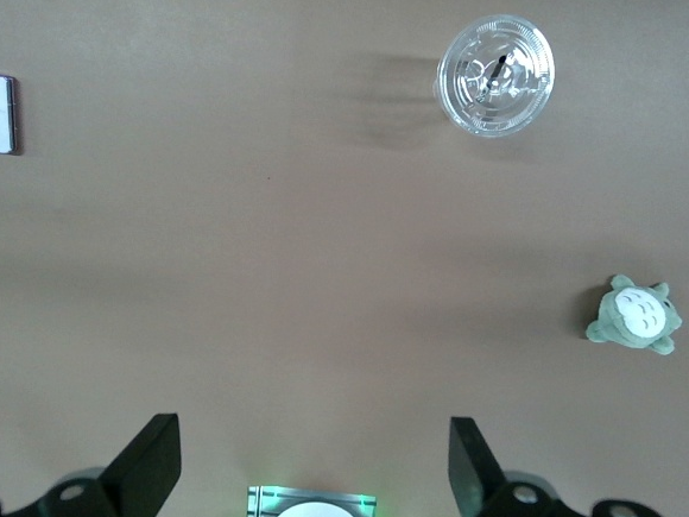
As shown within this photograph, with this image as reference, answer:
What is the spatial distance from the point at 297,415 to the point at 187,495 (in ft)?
0.747

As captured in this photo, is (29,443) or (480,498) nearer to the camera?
(480,498)

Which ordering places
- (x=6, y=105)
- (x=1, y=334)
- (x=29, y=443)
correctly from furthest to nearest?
(x=29, y=443), (x=1, y=334), (x=6, y=105)

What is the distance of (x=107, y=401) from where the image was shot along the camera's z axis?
0.652 metres

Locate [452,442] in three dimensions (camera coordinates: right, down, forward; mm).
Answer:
(34, 58, 143)

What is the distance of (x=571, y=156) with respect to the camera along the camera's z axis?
1.804ft

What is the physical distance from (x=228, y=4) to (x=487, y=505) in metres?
0.546

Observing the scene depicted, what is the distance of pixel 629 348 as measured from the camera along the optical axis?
2.051 ft

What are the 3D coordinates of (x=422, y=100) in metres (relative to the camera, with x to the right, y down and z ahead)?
(0.090, -0.183, 0.532)

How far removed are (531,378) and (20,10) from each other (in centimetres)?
77.0

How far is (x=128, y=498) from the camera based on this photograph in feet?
0.381

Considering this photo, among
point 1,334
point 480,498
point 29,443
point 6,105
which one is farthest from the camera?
point 29,443

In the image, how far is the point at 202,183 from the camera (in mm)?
560

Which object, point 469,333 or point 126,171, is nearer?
point 126,171

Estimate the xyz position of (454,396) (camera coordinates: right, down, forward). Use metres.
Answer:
(0.156, 0.195, 0.648)

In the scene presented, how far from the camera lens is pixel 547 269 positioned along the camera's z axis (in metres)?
0.592

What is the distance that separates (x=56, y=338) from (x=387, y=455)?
1.622ft

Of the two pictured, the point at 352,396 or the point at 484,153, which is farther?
the point at 352,396

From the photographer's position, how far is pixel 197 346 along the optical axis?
0.625 metres

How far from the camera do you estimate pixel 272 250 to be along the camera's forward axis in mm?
585

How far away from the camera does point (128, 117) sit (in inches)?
21.16

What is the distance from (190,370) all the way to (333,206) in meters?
0.304

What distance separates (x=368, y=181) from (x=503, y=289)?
0.745 feet
